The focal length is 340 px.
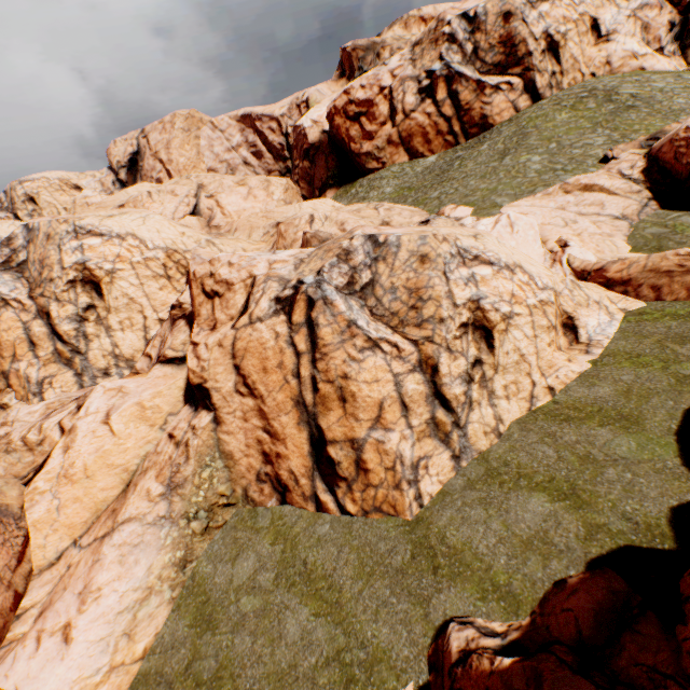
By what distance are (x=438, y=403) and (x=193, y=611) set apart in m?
9.96

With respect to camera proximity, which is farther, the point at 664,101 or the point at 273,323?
the point at 664,101

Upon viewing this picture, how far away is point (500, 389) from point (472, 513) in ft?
13.6

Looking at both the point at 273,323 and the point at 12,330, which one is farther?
the point at 12,330

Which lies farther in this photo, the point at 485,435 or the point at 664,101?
the point at 664,101

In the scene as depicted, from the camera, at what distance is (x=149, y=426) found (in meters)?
15.2

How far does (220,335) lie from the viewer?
13641mm

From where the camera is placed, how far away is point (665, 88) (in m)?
34.1

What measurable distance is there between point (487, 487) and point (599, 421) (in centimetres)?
400

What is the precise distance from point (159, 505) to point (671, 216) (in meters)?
29.0

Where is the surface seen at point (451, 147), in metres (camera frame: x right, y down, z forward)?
(13.59, -25.32, 44.16)

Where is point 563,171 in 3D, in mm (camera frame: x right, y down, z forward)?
(16720, -13252, 26422)

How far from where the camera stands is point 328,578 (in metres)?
9.79

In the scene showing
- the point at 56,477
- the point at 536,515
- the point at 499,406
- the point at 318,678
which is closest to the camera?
the point at 318,678

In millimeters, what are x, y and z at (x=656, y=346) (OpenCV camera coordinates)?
(10854, 56, 12039)

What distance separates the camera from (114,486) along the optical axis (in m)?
13.8

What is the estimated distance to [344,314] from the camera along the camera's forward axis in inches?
451

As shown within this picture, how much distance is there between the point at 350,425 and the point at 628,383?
907 centimetres

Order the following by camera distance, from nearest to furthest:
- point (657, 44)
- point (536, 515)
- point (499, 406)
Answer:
point (536, 515) < point (499, 406) < point (657, 44)

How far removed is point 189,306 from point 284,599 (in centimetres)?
1434

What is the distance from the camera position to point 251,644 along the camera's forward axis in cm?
912

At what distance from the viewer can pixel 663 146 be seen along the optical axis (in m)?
20.8

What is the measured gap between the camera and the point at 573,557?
7.81 meters
